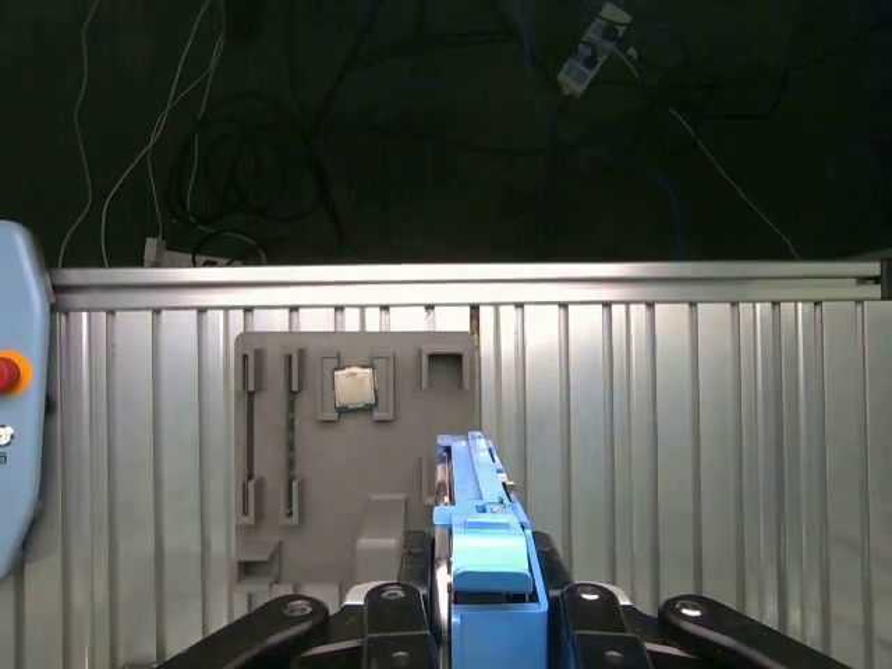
**Question:** how far is it the chip located at (353, 386) to the disk located at (487, 558)
**Answer:** 35.6 cm

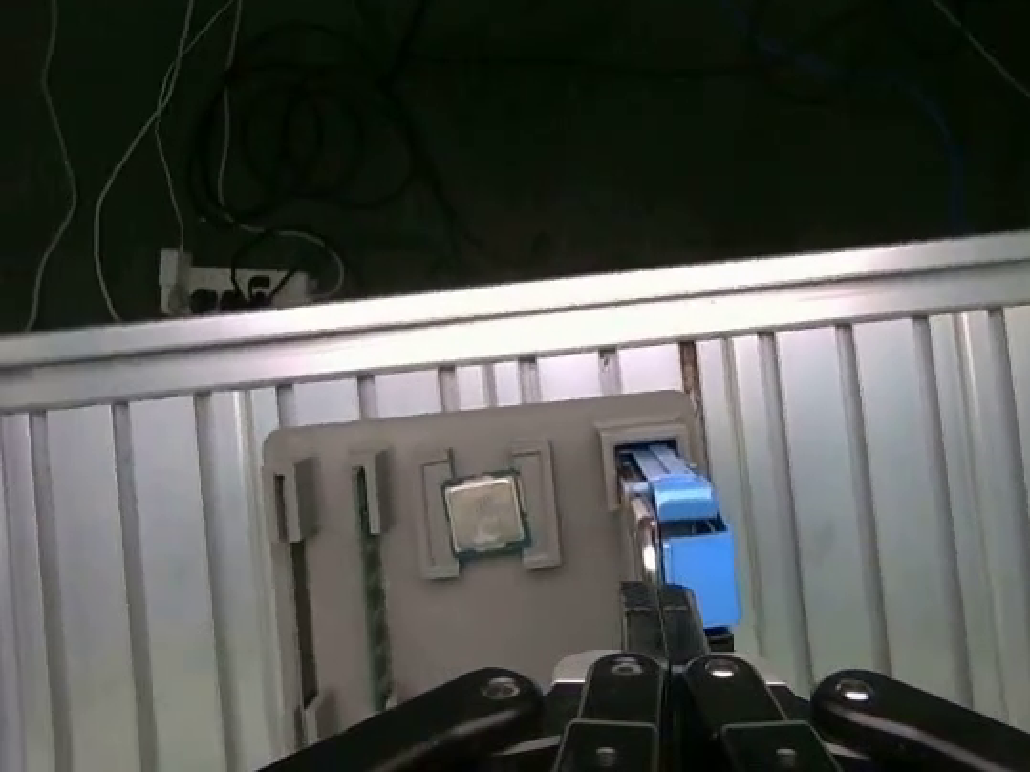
**Question:** how far is it the chip located at (482, 514) to the table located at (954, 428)
**Answer:** 23.8 cm

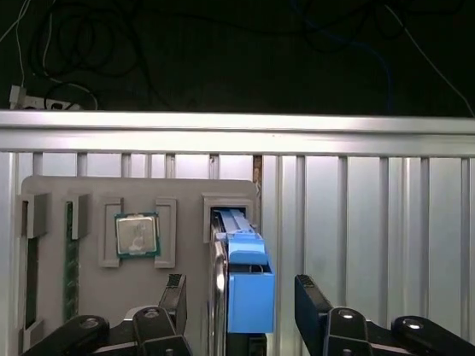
**Question:** how far is it the processor chip located at (137, 234) to the green memory stick located at (71, 263)
**Answer:** 5.9 cm

